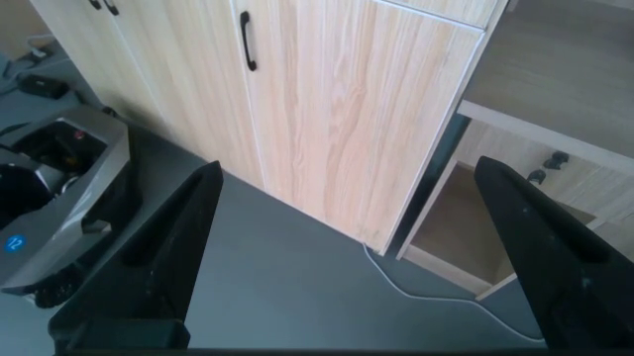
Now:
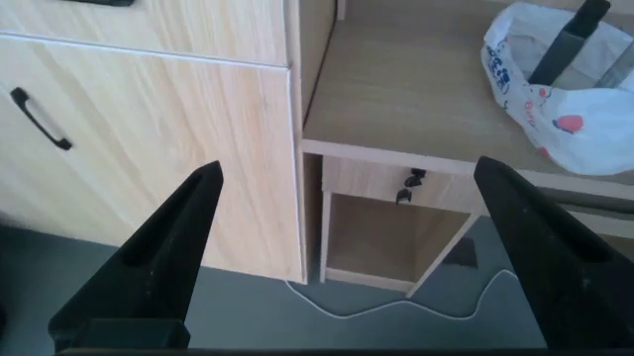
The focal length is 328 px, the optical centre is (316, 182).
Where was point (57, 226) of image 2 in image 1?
[196, 142]
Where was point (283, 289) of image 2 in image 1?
[360, 253]
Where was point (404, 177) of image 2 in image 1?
[544, 158]
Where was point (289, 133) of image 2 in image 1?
[454, 91]
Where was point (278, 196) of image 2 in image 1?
[410, 153]
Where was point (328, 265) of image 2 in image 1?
[412, 242]
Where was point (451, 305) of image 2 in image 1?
[520, 321]
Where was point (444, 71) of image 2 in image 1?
[608, 75]
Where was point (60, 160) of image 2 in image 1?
[240, 79]
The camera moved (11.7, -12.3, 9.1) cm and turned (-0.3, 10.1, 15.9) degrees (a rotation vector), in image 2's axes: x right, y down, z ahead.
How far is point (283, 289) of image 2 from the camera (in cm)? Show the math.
Same point in image 1: (360, 253)
Lens distortion: small
Corrected for the turn = (360, 253) rotated by (0.3, -10.1, -15.9) degrees = (320, 244)
Disparity in y = 244 - 289 = -45 px
Pixels from centre = 244 - 182 = 62 px
Depth = (focal length · move down - pixels from centre · move ahead) / disparity = (328 · (-12.3) - 62 · 9.1) / (-45) = (-4034.4 - 564.2) / (-45) = -4598.6 / (-45) = 102.2 cm
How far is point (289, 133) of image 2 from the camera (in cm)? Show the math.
Same point in image 1: (454, 91)
Lens distortion: small
Corrected for the turn = (454, 91) rotated by (0.3, -10.1, -15.9) degrees = (363, 69)
Disparity in x = 363 - 289 = 74 px
Pixels from centre = 363 - 316 = 47 px
Depth = (focal length · move right - pixels from centre · move ahead) / disparity = (328 · 11.7 - 47 · 9.1) / 74 = (3837.6 - 427.7) / 74 = 3409.9 / 74 = 46.1 cm
